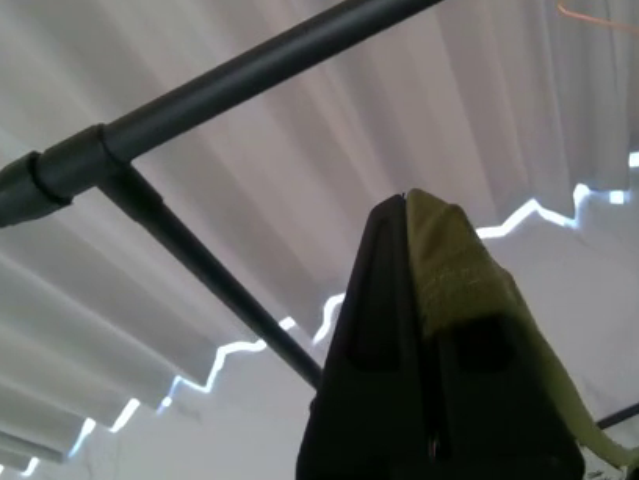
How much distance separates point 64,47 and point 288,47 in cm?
80.4

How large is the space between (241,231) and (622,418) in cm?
95.9

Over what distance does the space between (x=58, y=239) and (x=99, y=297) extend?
197 millimetres

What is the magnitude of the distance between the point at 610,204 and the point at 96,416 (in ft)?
5.43

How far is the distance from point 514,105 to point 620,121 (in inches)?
11.42

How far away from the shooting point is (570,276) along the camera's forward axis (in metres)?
1.30

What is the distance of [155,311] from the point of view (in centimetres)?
143.4

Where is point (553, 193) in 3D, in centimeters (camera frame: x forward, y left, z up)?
(135.3, -65.2, 12.8)

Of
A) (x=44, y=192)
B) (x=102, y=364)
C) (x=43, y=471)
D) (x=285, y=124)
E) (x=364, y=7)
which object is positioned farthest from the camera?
(x=43, y=471)

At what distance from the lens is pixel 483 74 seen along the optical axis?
1.08 meters

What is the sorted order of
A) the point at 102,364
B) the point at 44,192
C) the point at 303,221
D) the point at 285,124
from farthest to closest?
the point at 102,364 > the point at 303,221 > the point at 285,124 > the point at 44,192

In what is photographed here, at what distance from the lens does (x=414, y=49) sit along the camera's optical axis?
1.02 m

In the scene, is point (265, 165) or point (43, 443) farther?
point (43, 443)

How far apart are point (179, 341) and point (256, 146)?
697 millimetres

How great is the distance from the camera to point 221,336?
1.59 metres

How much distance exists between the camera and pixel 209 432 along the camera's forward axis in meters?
1.50

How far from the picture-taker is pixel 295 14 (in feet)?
3.02

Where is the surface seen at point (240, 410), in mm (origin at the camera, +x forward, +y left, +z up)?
(1500, 223, -490)

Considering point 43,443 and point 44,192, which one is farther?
point 43,443

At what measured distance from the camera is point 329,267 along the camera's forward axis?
146.7 centimetres

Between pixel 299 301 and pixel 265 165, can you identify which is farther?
pixel 299 301

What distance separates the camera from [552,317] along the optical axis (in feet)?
4.12

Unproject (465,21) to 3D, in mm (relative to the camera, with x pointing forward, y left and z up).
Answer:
(987, -296, 440)
